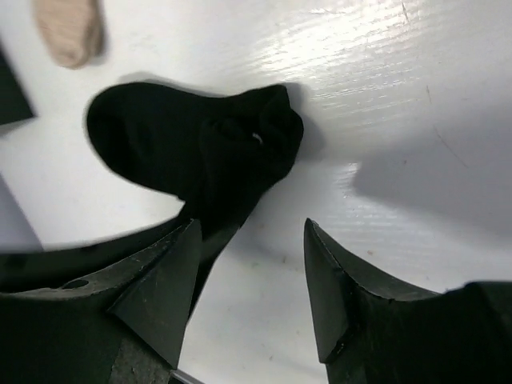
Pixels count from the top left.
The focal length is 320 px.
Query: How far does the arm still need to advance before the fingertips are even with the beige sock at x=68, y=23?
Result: 16.0 cm.
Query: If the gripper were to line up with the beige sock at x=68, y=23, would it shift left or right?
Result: Left.
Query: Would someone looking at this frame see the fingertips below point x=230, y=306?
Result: No.
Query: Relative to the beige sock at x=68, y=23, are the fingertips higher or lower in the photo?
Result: Lower.
